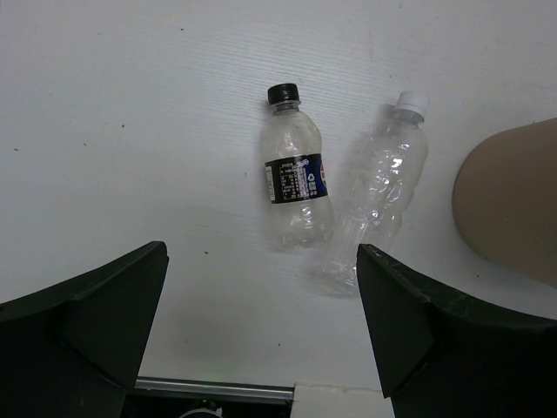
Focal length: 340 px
Estimate the left/right move needed to align the gripper with the white cap near (412, 100).
Answer:
Right 6 inches
Tell me the sideways distance I'd have to cover to line up with the dark label near (294, 178).
Answer:
Right 1 inch
How much does the wrist need to advance for the fingertips to be even with the bottle near (302, 215)?
Answer:
5 inches
Does the bottle near (302, 215) lie on the left-hand or right-hand side of the gripper?
Answer:
Right
Along the approach axis only, how far from the fingertips to the dark label near (294, 178)?
Answer:
6 inches
What's the forward offset of the white cap near (412, 100) from the fingertips along the tool axis?
Answer:
8 inches
